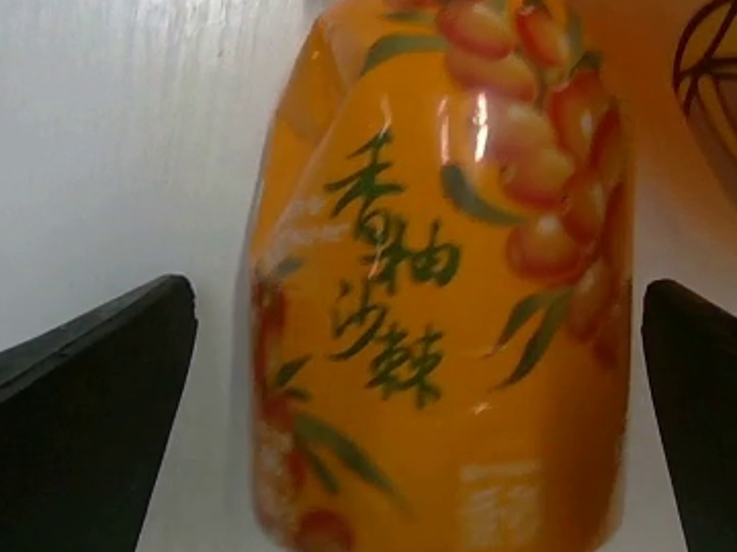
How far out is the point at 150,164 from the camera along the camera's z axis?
5.96 inches

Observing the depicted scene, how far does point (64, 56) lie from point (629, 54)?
0.100 meters

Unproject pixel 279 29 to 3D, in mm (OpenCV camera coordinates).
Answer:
(-17, -47, 152)

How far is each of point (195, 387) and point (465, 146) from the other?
0.266 feet

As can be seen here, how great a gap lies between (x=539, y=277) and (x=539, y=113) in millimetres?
23

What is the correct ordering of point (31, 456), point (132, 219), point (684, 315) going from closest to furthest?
point (31, 456) < point (684, 315) < point (132, 219)

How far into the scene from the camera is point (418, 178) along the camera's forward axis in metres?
0.108

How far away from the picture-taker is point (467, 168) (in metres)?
0.107

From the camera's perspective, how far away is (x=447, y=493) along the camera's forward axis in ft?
0.366

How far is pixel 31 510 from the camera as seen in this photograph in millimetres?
99

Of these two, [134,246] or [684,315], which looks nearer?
[684,315]

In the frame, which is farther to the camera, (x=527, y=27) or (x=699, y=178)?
(x=699, y=178)

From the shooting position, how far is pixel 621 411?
4.96 inches

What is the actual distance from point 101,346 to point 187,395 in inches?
1.89

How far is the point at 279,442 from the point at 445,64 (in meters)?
0.059

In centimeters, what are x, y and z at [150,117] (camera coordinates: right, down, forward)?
(-4.0, -2.9, 15.0)

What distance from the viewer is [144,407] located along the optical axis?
0.132 metres

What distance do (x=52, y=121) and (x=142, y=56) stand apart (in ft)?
0.064

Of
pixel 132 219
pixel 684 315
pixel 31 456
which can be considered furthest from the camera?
pixel 132 219

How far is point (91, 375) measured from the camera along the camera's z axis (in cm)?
11.2

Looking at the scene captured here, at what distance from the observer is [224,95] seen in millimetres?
152

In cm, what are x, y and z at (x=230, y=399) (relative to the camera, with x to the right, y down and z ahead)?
(-2.7, 2.4, 16.4)

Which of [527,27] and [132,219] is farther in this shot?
[132,219]
